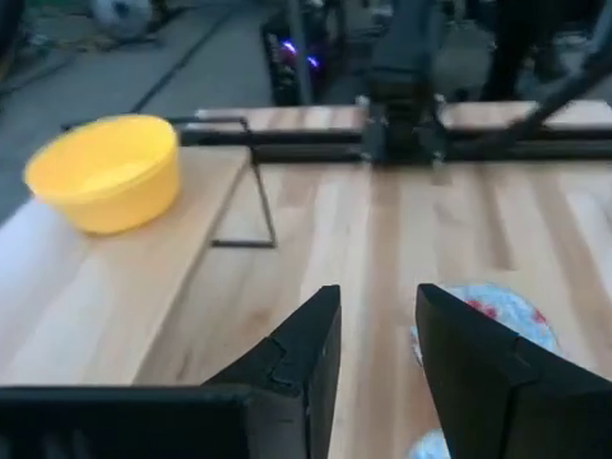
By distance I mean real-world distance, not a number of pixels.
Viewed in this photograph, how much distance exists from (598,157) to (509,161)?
4.97 inches

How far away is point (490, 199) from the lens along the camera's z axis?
54.2cm

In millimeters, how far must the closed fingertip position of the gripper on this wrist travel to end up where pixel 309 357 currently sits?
46

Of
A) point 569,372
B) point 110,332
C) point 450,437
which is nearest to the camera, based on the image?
point 569,372

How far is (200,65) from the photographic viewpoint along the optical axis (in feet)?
11.133

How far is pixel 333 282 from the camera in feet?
1.565

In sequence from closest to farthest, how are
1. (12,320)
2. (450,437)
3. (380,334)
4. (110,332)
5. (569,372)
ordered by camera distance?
1. (569,372)
2. (450,437)
3. (110,332)
4. (12,320)
5. (380,334)

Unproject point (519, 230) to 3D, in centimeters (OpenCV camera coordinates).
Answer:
(26.7, 0.1, 49.2)

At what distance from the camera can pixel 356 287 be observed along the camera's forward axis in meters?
0.465

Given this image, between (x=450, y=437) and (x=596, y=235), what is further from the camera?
(x=596, y=235)

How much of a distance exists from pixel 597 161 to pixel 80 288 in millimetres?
660

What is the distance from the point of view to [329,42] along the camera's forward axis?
2827 millimetres

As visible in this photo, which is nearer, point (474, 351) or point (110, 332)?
point (474, 351)

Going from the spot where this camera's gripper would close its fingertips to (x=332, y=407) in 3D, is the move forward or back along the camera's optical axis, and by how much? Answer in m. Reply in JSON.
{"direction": "back", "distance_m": 0.019}

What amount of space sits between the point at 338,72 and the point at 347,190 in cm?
242.0

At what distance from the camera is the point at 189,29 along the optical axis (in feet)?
13.613

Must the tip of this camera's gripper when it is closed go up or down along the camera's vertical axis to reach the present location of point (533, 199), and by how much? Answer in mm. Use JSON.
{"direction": "up", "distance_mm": 61}

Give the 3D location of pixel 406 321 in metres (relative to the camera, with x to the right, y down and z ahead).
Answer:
(0.105, 0.097, 0.422)

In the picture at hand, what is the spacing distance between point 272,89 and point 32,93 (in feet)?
6.624

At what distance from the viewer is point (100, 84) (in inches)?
131.87

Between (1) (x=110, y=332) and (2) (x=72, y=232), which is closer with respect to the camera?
(1) (x=110, y=332)

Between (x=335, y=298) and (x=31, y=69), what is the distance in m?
4.521

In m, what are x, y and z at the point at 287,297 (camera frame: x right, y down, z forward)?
(-0.020, 0.077, 0.470)

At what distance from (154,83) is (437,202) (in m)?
3.163

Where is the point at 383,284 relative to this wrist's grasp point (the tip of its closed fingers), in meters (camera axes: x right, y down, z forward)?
(0.068, 0.043, 0.355)

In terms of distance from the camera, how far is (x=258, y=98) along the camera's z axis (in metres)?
2.838

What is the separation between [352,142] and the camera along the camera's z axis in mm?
672
